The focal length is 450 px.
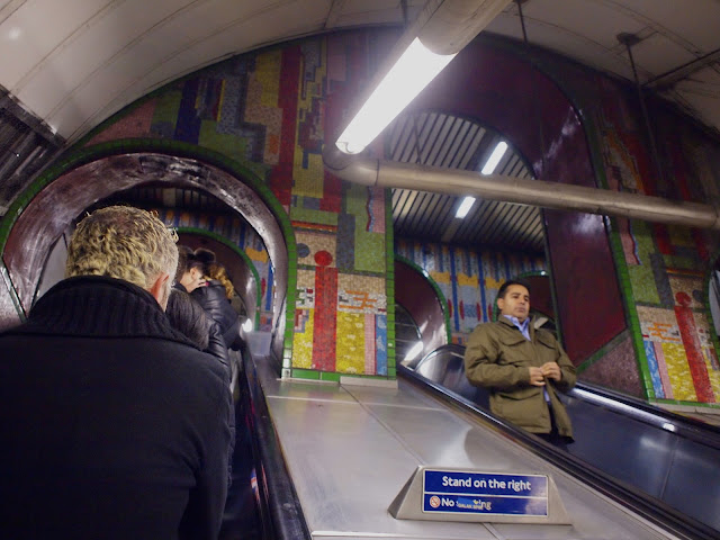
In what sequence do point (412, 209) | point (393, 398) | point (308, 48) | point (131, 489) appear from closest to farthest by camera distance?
point (131, 489) < point (393, 398) < point (308, 48) < point (412, 209)

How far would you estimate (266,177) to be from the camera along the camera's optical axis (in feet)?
16.2

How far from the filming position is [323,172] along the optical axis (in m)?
5.17

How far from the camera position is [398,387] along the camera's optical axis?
180 inches

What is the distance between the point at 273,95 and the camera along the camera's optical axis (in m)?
5.42

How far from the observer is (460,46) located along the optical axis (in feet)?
9.30

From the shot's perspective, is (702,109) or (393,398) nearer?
(393,398)

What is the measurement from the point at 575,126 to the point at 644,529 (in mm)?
5425

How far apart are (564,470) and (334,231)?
3.33 m

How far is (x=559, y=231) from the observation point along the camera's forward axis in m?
6.17

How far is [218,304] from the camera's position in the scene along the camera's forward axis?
10.8 feet

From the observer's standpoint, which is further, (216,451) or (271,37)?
(271,37)

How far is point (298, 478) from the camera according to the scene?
168 centimetres

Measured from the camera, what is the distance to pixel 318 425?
2488 mm

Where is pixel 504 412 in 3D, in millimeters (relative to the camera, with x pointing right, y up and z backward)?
(899, -885, -2826)

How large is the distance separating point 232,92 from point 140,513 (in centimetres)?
520

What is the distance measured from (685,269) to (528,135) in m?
2.63

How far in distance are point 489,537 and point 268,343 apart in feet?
22.6

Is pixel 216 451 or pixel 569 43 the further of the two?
pixel 569 43

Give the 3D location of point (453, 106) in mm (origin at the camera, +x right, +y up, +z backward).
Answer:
(1315, 2292, -6363)

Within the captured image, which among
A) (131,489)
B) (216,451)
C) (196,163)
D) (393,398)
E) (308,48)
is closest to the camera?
(131,489)

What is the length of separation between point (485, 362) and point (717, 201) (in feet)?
17.1

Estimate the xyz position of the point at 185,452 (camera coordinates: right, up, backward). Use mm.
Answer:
(-348, -364, -904)
